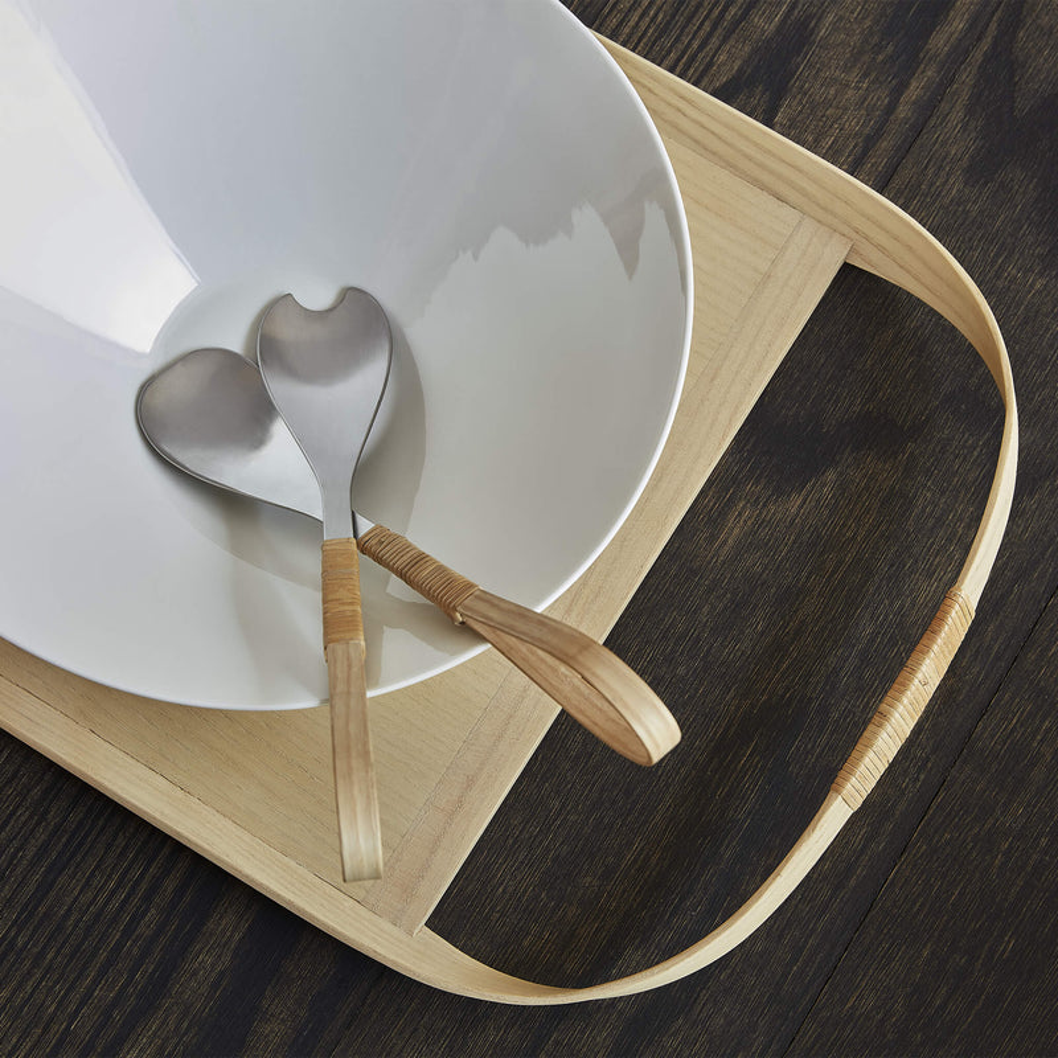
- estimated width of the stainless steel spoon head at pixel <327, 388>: 5.4 cm
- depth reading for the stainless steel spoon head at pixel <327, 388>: 74.0 cm
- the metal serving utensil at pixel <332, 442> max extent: 25.9 cm
